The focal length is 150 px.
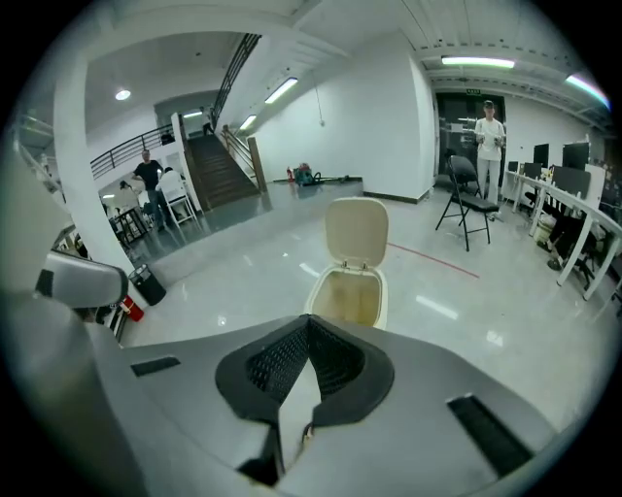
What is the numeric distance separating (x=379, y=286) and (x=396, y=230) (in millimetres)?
1245

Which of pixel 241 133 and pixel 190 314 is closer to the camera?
pixel 190 314

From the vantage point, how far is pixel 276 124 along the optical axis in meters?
3.535

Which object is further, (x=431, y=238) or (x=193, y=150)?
(x=193, y=150)

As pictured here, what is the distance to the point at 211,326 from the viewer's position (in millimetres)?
732

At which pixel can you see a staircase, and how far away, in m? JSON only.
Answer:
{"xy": [216, 173], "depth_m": 3.110}

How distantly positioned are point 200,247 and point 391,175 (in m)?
2.797

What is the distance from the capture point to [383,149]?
198.1cm

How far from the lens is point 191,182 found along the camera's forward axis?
86.93 inches

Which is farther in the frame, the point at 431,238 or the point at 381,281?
the point at 431,238

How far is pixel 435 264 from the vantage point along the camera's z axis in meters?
0.894

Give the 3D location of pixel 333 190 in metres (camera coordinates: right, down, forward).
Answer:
(0.347, -0.848, 2.150)

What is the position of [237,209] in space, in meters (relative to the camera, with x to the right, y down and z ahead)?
(-1.124, -0.567, 2.081)

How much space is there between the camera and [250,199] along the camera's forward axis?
2631 millimetres

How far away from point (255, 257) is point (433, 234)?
5.846 feet

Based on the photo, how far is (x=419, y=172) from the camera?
174.9 centimetres

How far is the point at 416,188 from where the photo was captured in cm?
189.1

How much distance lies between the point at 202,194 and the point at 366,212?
3.257 m
